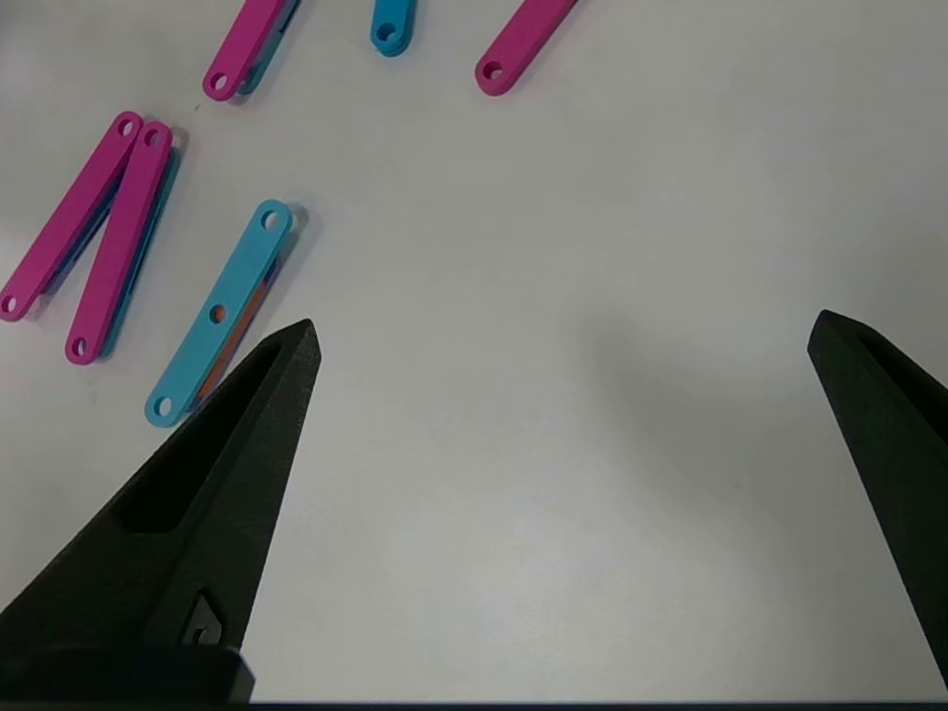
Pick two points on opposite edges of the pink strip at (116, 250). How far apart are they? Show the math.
Physical span ≈ 12.8 cm
Edge pixels: (78, 363), (160, 123)
Apparent span = sqrt((160 - 78)^2 + (363 - 123)^2) = 254 px
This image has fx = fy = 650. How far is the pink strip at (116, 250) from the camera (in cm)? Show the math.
Distance from the camera = focal length * physical span / apparent span = 650 * 12.8 / 254 = 32.8 cm
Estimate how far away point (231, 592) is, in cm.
8.7
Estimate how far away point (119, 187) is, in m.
0.325
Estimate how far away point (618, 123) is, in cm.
27.3
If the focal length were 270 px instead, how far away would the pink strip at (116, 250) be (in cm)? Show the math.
Distance from the camera = focal length * physical span / apparent span = 270 * 12.8 / 254 = 13.6 cm
